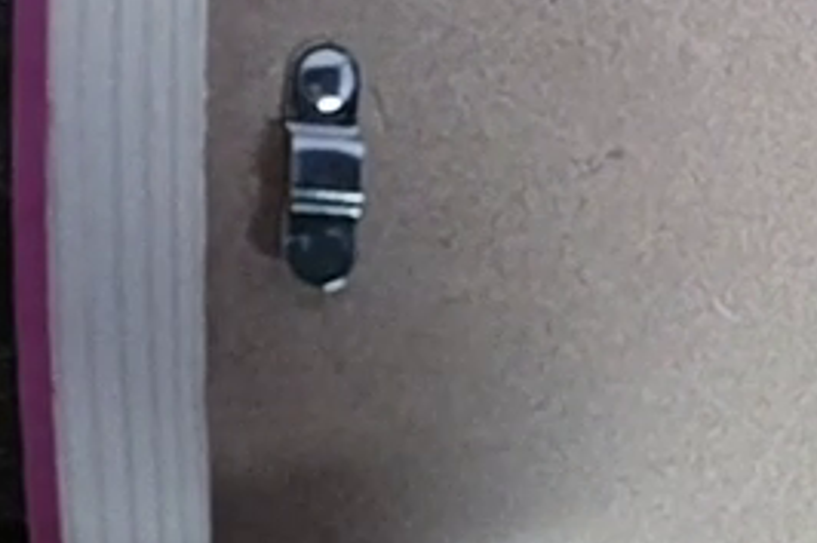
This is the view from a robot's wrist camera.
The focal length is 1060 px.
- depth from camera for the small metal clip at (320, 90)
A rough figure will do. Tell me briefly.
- From the viewpoint of this photo, the small metal clip at (320, 90) is 4 inches away.
